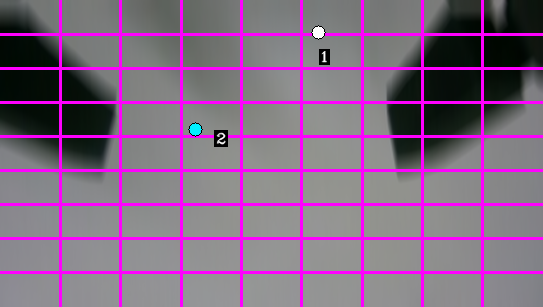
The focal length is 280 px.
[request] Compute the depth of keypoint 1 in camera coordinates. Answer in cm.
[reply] 14.2 cm
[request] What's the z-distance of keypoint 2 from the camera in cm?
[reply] 15.7 cm
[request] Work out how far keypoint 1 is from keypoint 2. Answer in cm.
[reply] 8.4 cm
